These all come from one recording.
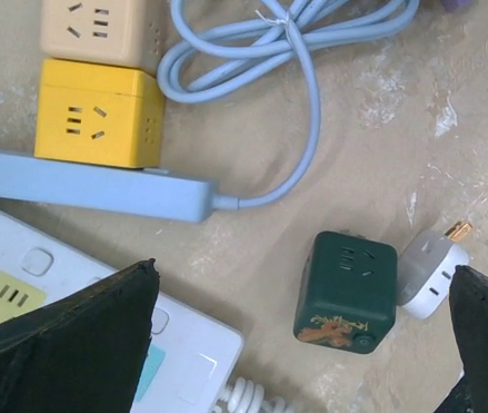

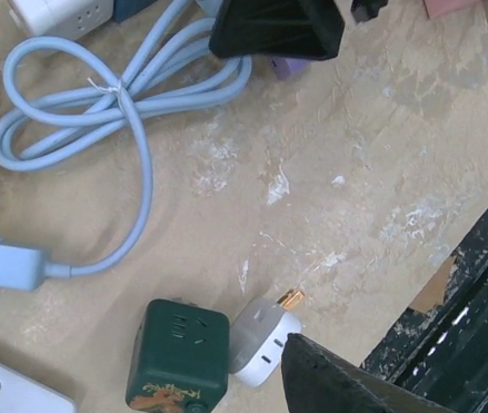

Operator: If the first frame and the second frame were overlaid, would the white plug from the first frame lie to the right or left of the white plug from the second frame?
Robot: right
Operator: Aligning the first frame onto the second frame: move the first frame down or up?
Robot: down
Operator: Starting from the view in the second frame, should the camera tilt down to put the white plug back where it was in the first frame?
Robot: yes
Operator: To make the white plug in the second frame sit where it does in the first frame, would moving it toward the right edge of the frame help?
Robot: yes
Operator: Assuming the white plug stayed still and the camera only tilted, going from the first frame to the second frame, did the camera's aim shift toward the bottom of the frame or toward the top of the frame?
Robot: toward the top of the frame
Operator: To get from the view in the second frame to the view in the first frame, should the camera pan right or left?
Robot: left
